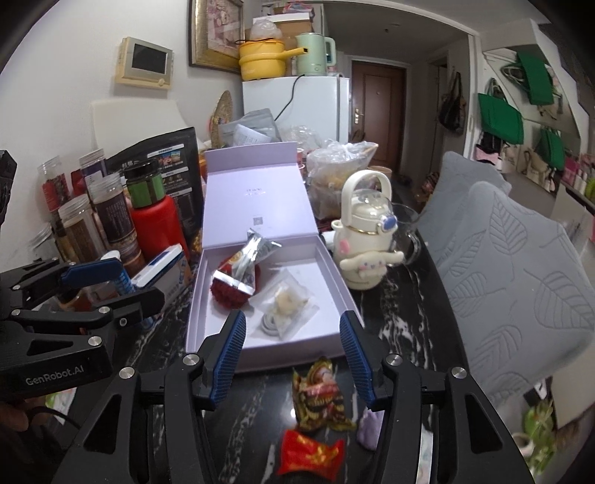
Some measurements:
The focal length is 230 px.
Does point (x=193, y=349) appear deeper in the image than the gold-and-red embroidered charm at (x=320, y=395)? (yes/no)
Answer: yes
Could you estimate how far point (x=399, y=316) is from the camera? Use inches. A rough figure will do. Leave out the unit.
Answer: 13
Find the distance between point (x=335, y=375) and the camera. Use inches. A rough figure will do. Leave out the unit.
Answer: 10
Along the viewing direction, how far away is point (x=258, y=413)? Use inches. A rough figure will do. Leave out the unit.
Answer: 9
